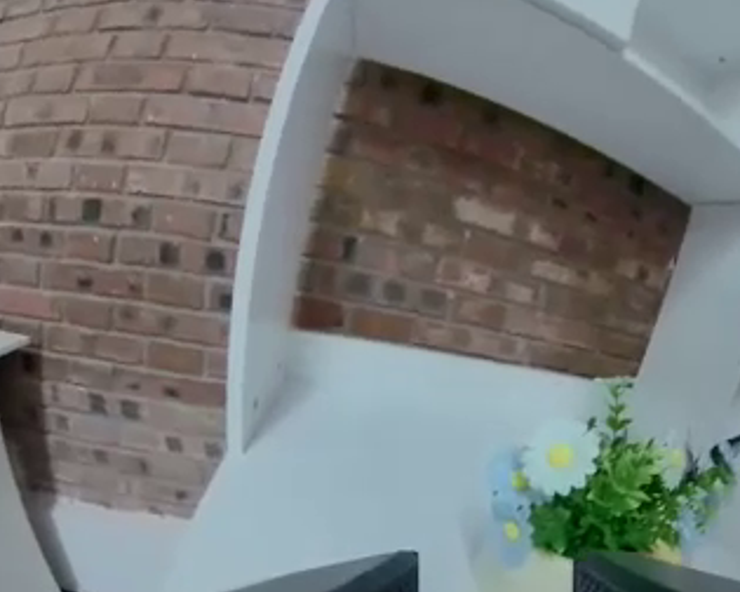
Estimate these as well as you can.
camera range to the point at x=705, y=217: 50.1 cm.
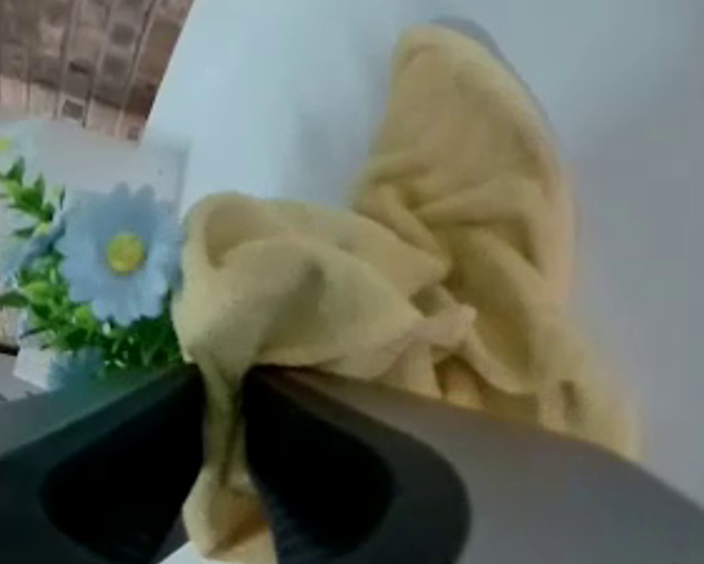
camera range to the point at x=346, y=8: 23.5 cm.
